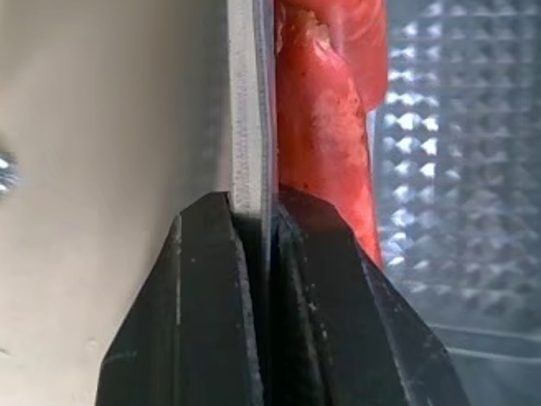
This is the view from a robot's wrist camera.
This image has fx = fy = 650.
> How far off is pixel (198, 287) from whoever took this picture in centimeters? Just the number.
6.6
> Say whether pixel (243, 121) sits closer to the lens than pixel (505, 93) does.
Yep.
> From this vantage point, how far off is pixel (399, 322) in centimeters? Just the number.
6.5
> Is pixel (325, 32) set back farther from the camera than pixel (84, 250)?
Nope.
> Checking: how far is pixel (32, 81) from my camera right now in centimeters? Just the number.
16.8
